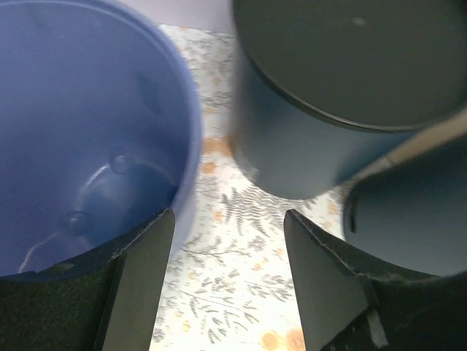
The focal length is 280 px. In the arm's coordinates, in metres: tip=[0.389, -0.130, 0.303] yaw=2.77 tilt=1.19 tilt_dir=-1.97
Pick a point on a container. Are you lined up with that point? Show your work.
Container: pixel (101, 115)
Where the gripper would land if lowered vertically: (216, 252)
Error right in the picture ≈ -0.142 m
Error up in the picture ≈ 0.147 m
Picture right, in the arm's axes = (cos(yaw), sin(yaw)) = (cos(2.77), sin(2.77)) = (-0.932, 0.363)
Picture up, in the arm's axes = (-sin(yaw), cos(yaw)) = (-0.363, -0.932)
Move = error right * picture right + error up * picture up = -0.142 * (-0.932, 0.363) + 0.147 * (-0.363, -0.932) = (0.079, -0.189) m
New position = tip + move = (0.389, -0.130) + (0.079, -0.189) = (0.468, -0.319) m
Length of the move = sqrt(0.079^2 + (-0.189)^2) = 0.205 m
Lined up (within 0.02 m)? 0.205 >= 0.02, so no
